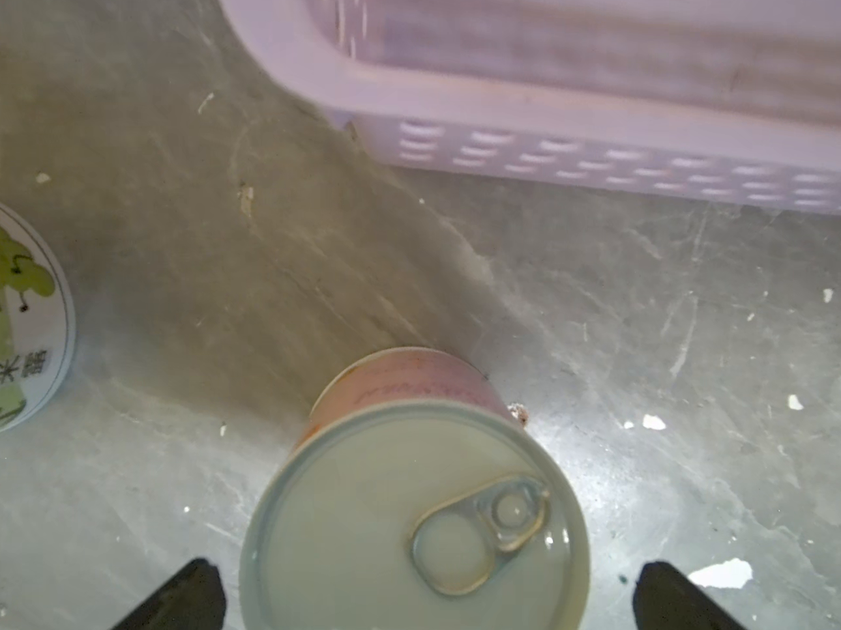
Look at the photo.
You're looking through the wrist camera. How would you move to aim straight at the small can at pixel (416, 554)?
0.0 in left and 0.2 in up
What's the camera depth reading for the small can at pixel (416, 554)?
3.8 in
